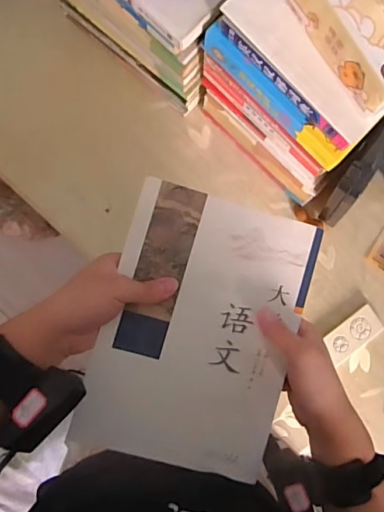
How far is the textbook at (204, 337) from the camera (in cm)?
44.2
